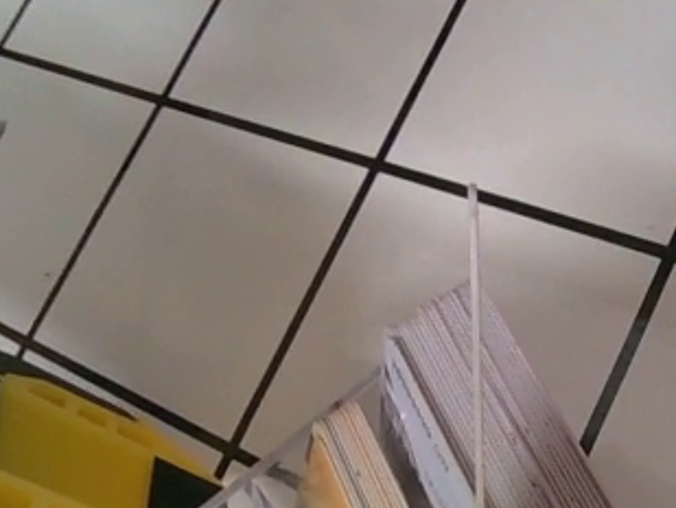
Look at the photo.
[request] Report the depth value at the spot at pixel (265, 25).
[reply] 33.1 centimeters
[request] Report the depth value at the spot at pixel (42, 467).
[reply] 21.4 centimeters
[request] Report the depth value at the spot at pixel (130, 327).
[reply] 30.3 centimeters
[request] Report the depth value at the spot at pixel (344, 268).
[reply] 27.2 centimeters
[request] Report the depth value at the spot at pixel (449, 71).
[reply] 28.4 centimeters
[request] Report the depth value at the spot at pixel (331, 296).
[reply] 27.0 centimeters
